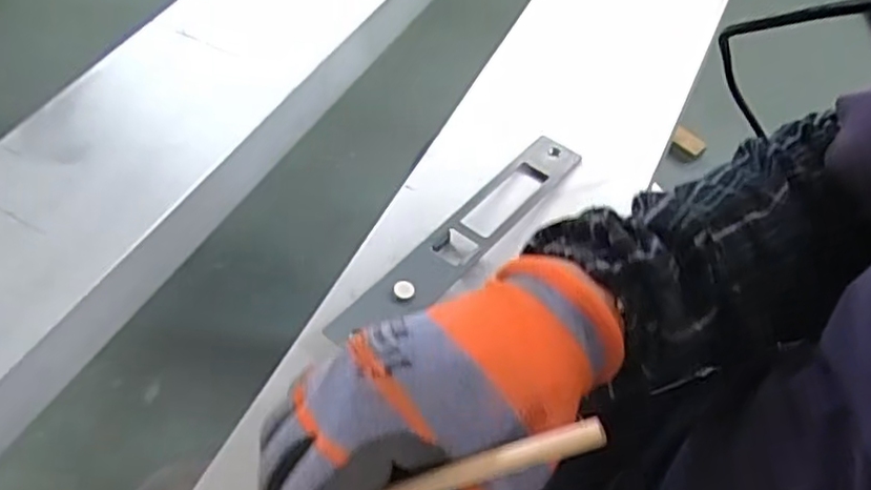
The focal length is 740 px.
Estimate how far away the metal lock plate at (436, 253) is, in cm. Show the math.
Edges: (338, 343), (563, 145)
Physical size ~ 19.0 cm
Apparent size = sqrt((563 - 338)**2 + (343 - 145)**2) = 300 px
Distance from the camera = focal length * physical size / apparent size = 740 * 19.0 / 300 = 46.9 cm
